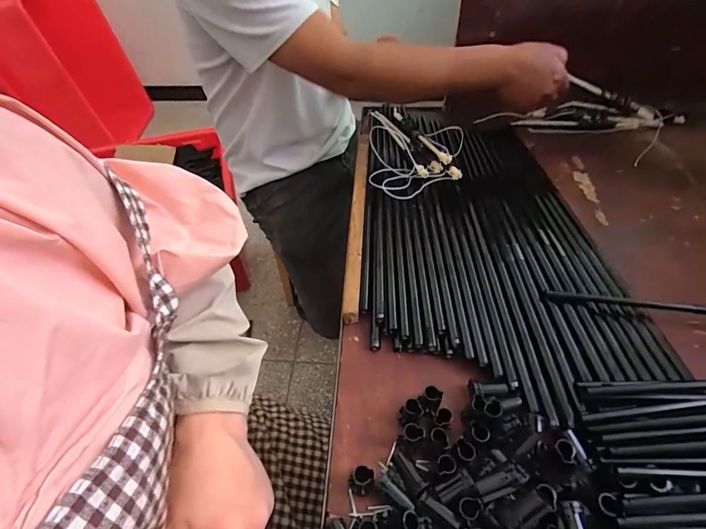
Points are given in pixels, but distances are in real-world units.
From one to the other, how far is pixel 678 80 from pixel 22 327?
1304 mm

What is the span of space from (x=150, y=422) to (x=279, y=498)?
0.28 metres

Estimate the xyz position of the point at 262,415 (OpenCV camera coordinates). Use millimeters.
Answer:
(-123, 206, 491)

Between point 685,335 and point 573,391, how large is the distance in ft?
0.60

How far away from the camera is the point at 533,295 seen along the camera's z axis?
435mm

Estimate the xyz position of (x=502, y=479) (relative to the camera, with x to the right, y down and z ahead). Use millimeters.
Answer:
(123, 177, 297)

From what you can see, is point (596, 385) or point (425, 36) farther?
point (425, 36)

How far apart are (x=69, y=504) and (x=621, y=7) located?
39.58 inches

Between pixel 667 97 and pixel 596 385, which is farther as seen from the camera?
pixel 667 97

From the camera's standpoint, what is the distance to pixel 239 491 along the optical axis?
24.4cm

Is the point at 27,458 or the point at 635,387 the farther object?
the point at 635,387

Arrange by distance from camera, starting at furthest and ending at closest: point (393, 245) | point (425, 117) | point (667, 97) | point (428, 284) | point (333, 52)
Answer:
point (667, 97) → point (425, 117) → point (333, 52) → point (393, 245) → point (428, 284)

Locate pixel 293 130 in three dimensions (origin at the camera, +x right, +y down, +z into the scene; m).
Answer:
(-0.122, -0.276, 0.740)

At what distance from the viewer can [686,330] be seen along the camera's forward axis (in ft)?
1.38

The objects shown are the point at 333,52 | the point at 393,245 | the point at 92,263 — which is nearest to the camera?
the point at 92,263

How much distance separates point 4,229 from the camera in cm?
16.8

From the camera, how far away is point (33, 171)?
19.1 centimetres

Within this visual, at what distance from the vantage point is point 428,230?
530 mm

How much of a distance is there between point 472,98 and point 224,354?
592mm

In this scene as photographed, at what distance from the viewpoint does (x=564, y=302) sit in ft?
1.41

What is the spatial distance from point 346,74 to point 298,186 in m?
0.25

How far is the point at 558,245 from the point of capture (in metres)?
0.48

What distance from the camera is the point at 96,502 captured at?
0.17 m
